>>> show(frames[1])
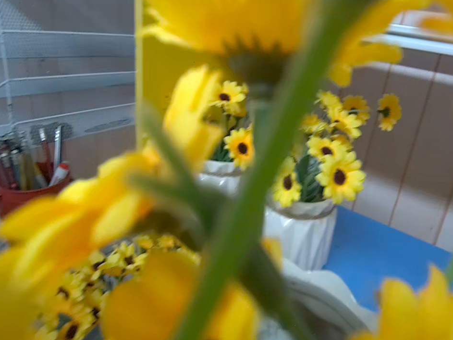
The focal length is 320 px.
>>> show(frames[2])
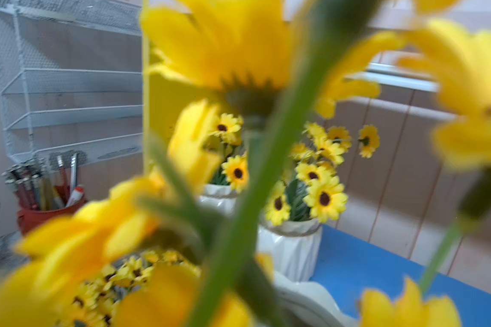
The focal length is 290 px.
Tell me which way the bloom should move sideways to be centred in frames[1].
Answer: left
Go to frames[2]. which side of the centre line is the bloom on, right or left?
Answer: right
